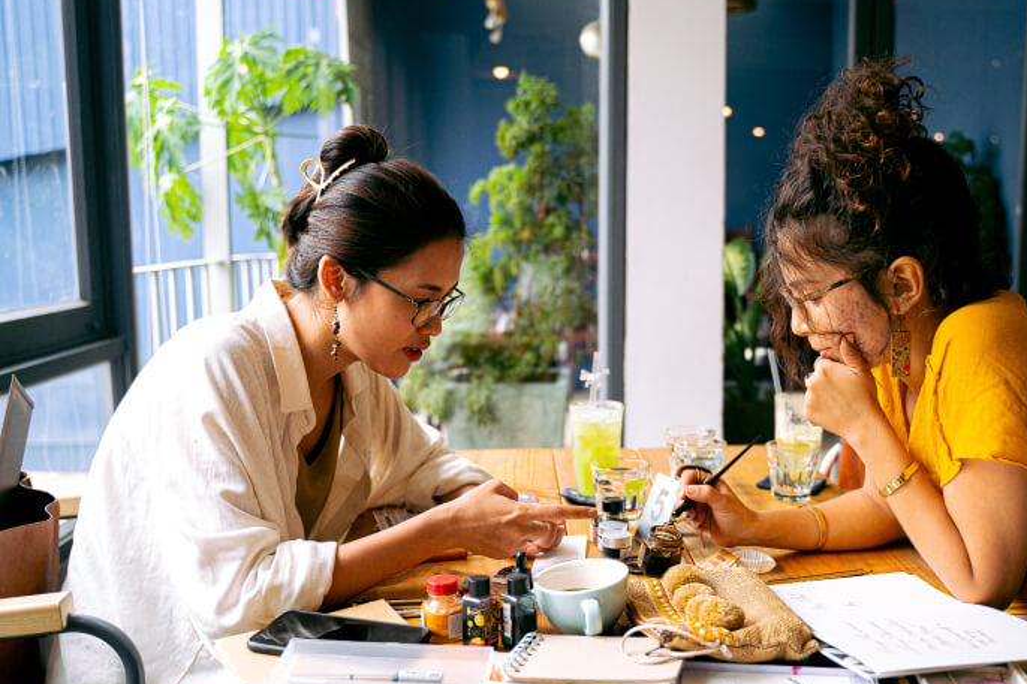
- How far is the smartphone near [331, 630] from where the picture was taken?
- Maybe 127.3 centimetres.
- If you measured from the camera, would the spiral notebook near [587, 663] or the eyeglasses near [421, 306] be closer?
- It looks like the spiral notebook is nearer.
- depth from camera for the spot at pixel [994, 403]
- Around 143.6 centimetres.
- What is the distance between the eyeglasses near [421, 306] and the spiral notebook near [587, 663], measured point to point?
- approx 61.3 centimetres
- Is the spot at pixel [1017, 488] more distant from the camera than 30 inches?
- Yes
